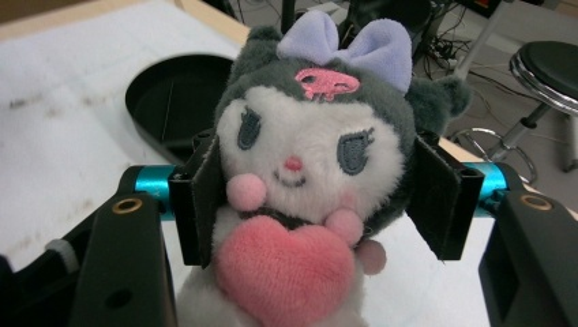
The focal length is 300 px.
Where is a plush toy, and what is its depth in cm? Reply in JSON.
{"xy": [326, 108], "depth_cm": 8.9}
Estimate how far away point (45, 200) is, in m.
0.268
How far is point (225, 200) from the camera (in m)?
0.095
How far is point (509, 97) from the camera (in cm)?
160.6
